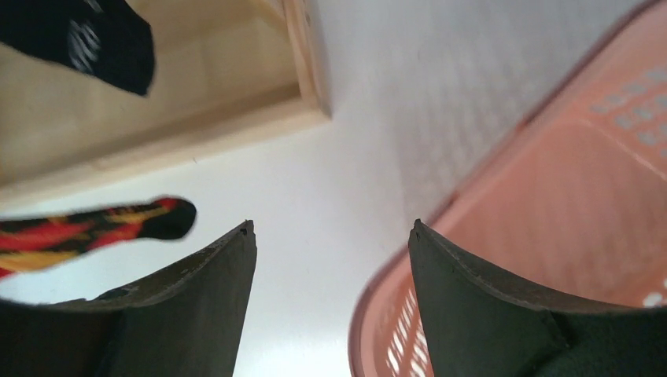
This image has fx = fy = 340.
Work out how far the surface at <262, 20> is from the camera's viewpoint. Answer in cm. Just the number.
40.1
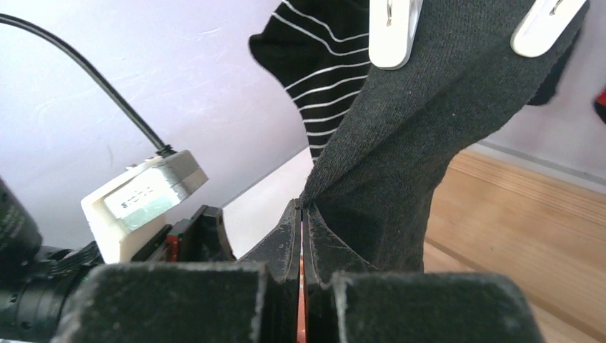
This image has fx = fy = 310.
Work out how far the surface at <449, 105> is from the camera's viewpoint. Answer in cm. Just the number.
13.6
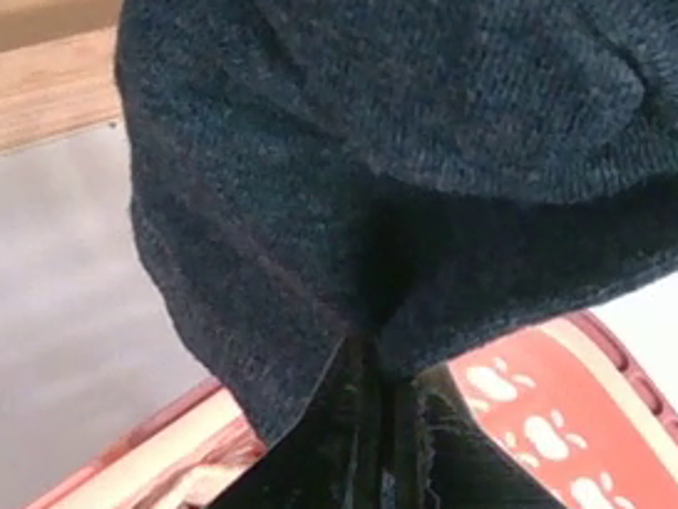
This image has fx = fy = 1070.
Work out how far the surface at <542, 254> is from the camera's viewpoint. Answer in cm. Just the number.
10.9
